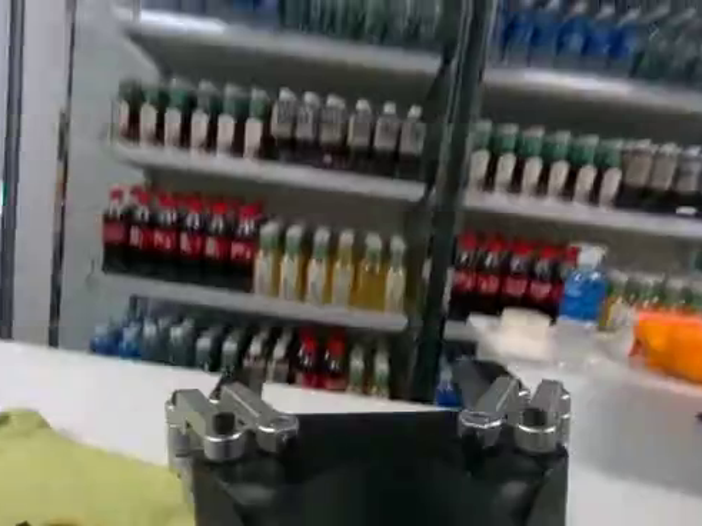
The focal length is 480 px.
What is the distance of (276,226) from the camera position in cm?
134.2

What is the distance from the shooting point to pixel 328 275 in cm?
130.1

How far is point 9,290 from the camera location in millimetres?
1932

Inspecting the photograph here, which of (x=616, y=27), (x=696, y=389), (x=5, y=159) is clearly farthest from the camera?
(x=5, y=159)

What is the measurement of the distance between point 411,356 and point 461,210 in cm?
38.9

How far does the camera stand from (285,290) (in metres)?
1.302

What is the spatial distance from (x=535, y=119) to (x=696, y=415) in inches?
39.29

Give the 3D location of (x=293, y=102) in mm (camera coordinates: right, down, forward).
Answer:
(-156, -438, 1301)

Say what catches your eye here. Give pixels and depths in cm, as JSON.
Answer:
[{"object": "shirt", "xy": [20, 473], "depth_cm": 30.3}]

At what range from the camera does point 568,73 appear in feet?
4.145

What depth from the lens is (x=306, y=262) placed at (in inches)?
51.87

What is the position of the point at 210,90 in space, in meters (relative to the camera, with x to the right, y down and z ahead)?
(-0.386, -0.474, 1.311)

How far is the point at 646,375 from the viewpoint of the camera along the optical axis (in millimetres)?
836

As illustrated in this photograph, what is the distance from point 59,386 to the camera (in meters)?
0.493

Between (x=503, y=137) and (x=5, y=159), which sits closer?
(x=503, y=137)

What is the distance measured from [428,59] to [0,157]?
5.653 ft

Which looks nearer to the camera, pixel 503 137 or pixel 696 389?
pixel 696 389

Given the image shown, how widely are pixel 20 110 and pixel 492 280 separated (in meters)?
1.904
